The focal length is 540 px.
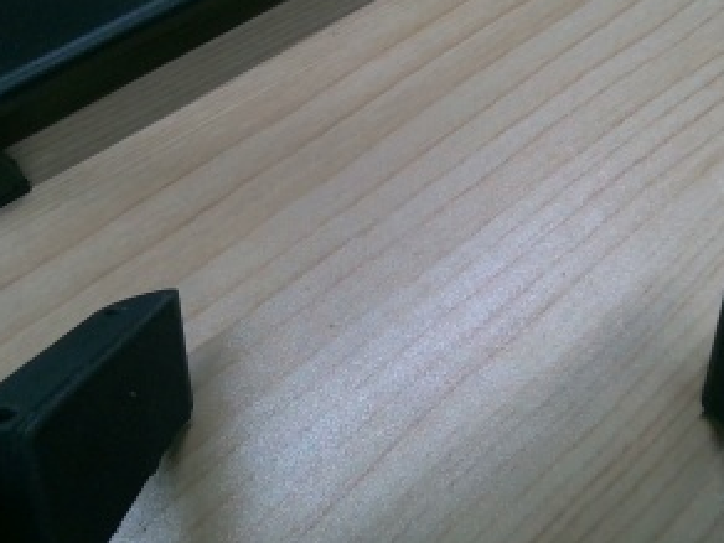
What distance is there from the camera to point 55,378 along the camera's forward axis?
0.07m

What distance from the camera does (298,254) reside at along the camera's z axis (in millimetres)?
140

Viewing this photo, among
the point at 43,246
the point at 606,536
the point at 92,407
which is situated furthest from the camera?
the point at 43,246

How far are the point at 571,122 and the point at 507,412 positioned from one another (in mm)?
90

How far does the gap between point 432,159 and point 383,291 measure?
44 millimetres

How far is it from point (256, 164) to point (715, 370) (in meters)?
0.12

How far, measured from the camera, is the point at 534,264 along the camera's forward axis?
0.13 m

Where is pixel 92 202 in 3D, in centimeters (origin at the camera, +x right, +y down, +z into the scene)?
(-7.4, -1.9, 15.2)

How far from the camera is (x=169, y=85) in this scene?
6.76 inches

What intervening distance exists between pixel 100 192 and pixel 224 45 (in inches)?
2.52

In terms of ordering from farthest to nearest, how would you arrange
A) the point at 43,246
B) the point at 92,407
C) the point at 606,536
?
the point at 43,246 → the point at 606,536 → the point at 92,407

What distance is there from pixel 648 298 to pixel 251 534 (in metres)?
0.10

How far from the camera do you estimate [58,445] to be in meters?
0.06

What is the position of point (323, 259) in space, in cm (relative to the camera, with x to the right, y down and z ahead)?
(-1.0, -0.3, 13.9)

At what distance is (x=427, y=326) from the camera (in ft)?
0.42

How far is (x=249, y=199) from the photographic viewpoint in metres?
0.15

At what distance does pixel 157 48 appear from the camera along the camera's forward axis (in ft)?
0.55

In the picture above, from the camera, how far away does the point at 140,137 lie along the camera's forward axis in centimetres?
16.2

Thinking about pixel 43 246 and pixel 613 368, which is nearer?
pixel 613 368

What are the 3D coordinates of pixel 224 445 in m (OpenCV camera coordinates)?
(-0.029, 0.037, 0.117)

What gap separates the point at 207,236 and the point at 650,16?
0.16 m

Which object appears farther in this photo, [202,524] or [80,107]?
[80,107]
